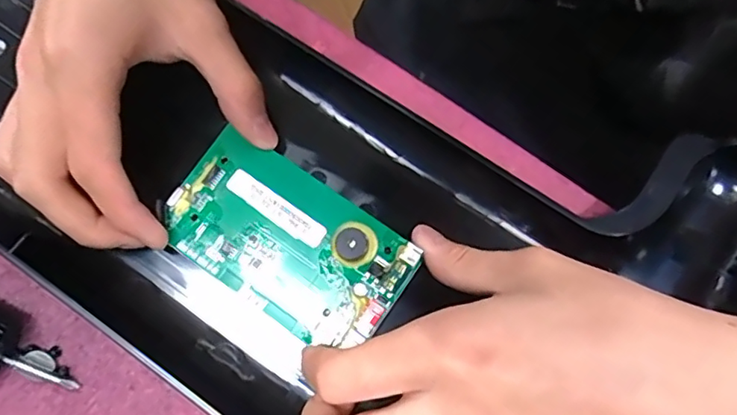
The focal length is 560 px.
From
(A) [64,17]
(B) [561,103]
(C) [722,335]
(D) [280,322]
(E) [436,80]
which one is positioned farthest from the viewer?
(E) [436,80]

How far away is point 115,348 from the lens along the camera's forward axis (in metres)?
0.24

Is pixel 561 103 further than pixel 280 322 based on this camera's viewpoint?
Yes

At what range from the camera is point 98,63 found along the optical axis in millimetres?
204

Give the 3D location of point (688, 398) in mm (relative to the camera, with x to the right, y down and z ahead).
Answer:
(90, 54, 158)

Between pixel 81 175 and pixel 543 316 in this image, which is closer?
pixel 543 316

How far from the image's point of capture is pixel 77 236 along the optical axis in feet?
0.74

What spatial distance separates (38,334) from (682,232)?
28.5 cm

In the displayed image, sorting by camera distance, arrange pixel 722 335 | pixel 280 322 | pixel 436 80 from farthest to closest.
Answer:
pixel 436 80
pixel 280 322
pixel 722 335

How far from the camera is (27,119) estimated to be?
8.46 inches

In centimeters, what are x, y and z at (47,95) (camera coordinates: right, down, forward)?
(-12.1, -4.2, 21.1)

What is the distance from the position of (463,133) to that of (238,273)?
0.402 ft

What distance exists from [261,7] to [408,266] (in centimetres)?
15.2

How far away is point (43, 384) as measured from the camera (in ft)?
0.79

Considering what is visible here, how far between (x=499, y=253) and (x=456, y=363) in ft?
0.18

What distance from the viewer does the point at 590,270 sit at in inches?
7.40

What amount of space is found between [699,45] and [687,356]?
23.2cm

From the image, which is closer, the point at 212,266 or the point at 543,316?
the point at 543,316

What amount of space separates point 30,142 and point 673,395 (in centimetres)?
23.6

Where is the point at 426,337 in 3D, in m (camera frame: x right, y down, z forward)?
(0.019, 0.042, 0.182)

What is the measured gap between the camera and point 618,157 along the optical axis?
38.4cm

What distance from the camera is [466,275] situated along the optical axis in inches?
8.68

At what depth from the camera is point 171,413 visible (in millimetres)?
237
